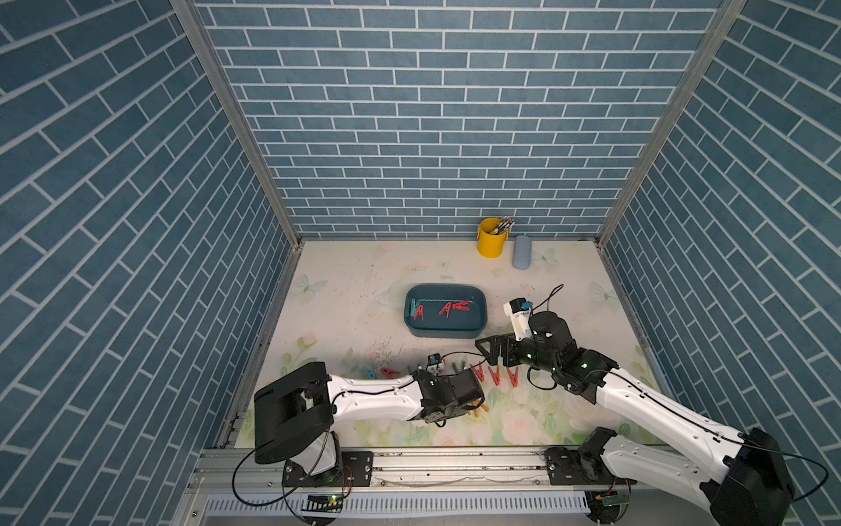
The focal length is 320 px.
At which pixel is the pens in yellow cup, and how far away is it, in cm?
(506, 224), 104.7 cm
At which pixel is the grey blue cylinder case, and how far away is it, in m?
(522, 245), 1.191 m
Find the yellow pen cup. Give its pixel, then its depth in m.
(490, 246), 1.166 m
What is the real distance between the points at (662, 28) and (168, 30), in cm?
110.4
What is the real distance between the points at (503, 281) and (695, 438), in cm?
70.5
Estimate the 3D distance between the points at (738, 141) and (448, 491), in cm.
100.8
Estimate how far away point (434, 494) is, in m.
0.726
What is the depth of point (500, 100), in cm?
87.5
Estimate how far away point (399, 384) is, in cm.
55.0
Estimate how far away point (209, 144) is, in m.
0.808
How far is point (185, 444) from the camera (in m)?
0.722
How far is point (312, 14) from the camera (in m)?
0.731
